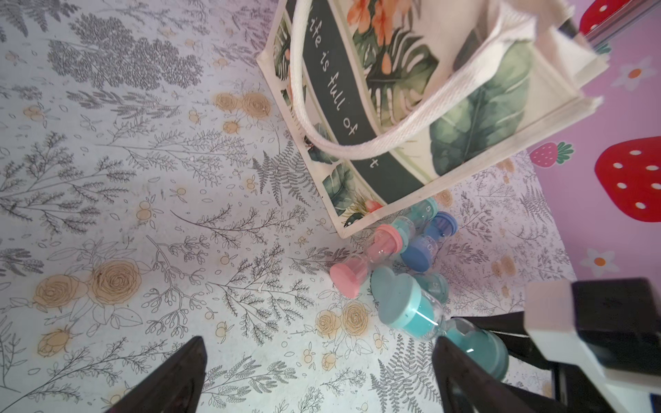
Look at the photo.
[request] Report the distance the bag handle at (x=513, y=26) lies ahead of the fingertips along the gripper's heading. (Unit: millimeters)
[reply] The forward distance from the fingertips along the gripper's axis to the bag handle at (x=513, y=26) is 89 mm.
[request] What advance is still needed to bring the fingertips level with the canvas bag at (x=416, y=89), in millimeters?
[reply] Along where the gripper points, the separation between its tips and the canvas bag at (x=416, y=89) is 138 mm.
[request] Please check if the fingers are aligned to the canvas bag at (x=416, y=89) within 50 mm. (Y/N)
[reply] N
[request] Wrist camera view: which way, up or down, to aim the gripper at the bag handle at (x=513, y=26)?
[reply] To aim directly at the bag handle at (x=513, y=26), the end effector must shift, in its own camera frame, up.
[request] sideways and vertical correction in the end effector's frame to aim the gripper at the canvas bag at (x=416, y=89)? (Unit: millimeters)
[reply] To center the canvas bag at (x=416, y=89) on the tool axis, the gripper moves 73 mm right and 87 mm up.
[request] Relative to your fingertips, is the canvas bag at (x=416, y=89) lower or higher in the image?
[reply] The canvas bag at (x=416, y=89) is higher in the image.
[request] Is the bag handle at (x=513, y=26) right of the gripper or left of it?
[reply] Compared with the jaws, the bag handle at (x=513, y=26) is off to the right.
